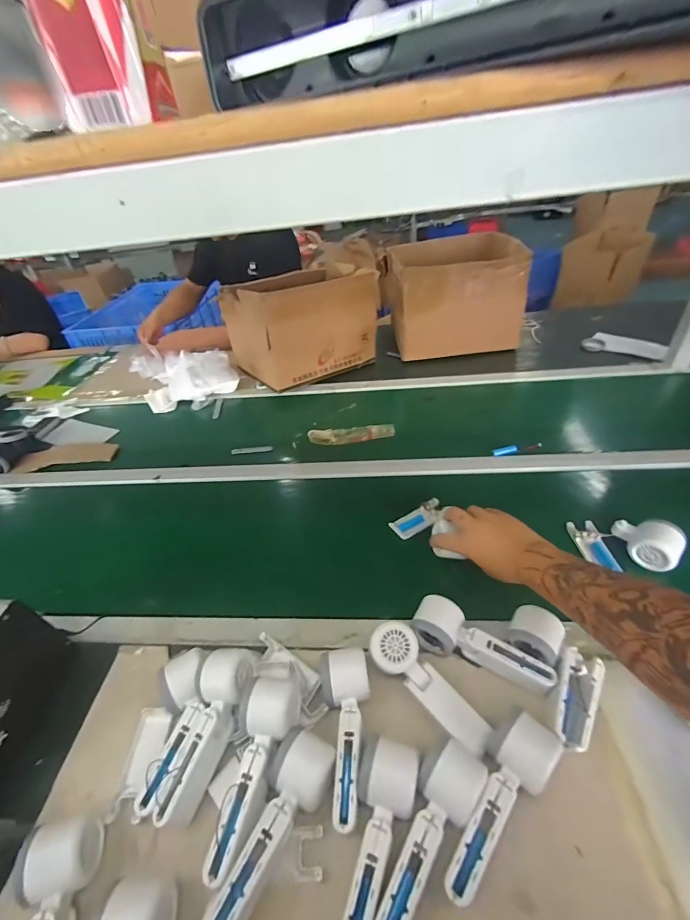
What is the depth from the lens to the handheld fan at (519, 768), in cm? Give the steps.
Edges: (540, 723), (447, 897)
Actual size across the line of sight ≈ 19.0 cm
Size in the image = √((540 - 447)² + (897 - 723)²) = 197 px
Focal length ≈ 390 px
Depth = focal length × actual size / size in the image = 390 × 19.0 / 197 = 37.6 cm
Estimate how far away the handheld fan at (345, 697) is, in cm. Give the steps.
Edges: (336, 649), (350, 832)
Actual size across the line of sight ≈ 20.3 cm
Size in the image = √((350 - 336)² + (832 - 649)²) = 184 px
Depth = focal length × actual size / size in the image = 390 × 20.3 / 184 = 43.0 cm
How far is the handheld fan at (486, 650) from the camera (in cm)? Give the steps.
Edges: (417, 608), (545, 693)
Actual size across the line of sight ≈ 19.4 cm
Size in the image = √((545 - 417)² + (693 - 608)²) = 154 px
Depth = focal length × actual size / size in the image = 390 × 19.4 / 154 = 49.1 cm
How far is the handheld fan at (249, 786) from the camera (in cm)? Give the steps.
Edges: (276, 668), (219, 887)
Actual size across the line of sight ≈ 23.5 cm
Size in the image = √((276 - 219)² + (887 - 668)²) = 226 px
Depth = focal length × actual size / size in the image = 390 × 23.5 / 226 = 40.6 cm
